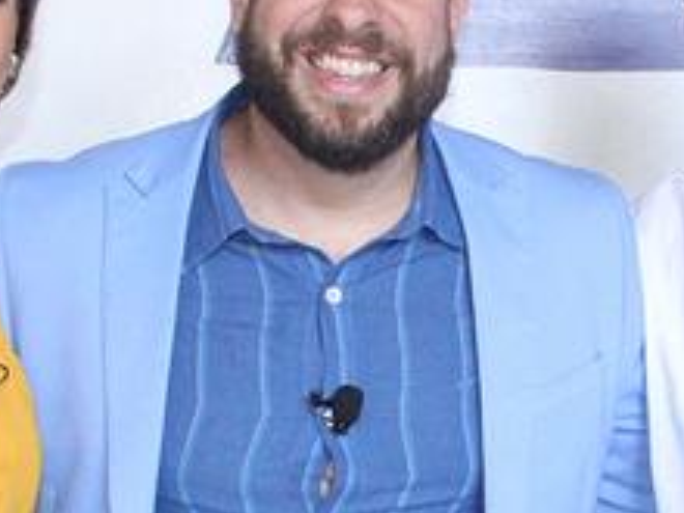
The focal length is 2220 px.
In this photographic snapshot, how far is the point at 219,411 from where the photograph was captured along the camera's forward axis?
2162 millimetres

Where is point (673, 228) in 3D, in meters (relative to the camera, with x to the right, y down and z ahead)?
(0.34, -0.03, 2.31)

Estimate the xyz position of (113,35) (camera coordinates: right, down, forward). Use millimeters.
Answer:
(-277, -266, 2710)

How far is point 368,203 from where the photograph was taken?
7.40ft

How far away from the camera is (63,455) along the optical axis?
7.16 ft

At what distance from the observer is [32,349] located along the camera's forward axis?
7.25ft

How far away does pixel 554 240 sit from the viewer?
226 centimetres

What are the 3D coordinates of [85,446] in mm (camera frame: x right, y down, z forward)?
(-250, 185, 2158)

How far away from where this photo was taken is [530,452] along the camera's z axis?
217 cm

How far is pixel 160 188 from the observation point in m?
2.23

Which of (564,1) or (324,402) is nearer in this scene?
(324,402)

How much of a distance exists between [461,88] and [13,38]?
774 millimetres

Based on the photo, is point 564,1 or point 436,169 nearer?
point 436,169

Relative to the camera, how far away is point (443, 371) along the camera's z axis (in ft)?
7.18

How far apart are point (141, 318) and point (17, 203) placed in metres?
0.20

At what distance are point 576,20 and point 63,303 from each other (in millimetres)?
839

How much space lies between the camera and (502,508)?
2140mm

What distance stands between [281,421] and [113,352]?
18 cm

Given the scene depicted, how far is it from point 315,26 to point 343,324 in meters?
0.30

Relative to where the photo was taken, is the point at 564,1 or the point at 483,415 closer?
the point at 483,415

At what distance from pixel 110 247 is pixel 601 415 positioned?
52cm
